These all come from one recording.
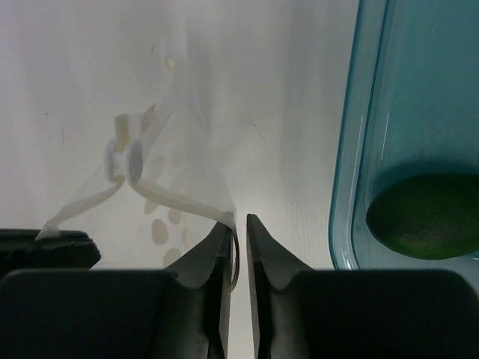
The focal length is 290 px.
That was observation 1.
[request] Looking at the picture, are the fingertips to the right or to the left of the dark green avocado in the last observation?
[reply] Left.
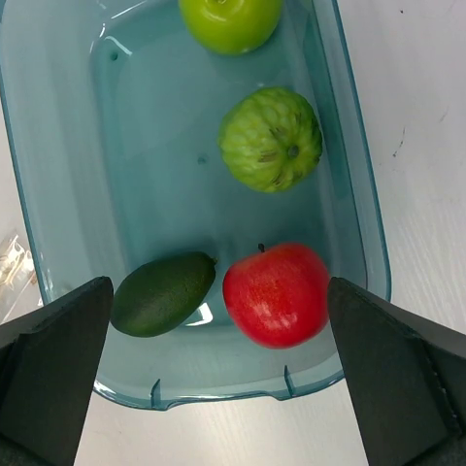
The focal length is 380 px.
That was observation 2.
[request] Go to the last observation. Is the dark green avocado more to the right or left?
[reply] Left.
